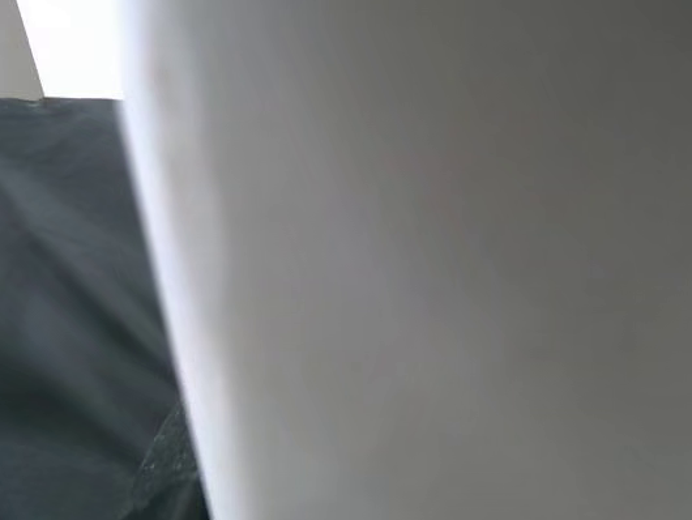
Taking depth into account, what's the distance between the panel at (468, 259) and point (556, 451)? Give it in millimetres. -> 28 millimetres.
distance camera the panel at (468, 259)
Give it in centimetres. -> 5.0 centimetres.
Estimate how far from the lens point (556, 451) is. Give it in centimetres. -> 6.1 centimetres.
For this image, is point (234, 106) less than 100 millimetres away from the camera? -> Yes.
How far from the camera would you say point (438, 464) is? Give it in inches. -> 2.4 inches.
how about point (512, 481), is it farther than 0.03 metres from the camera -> Yes.
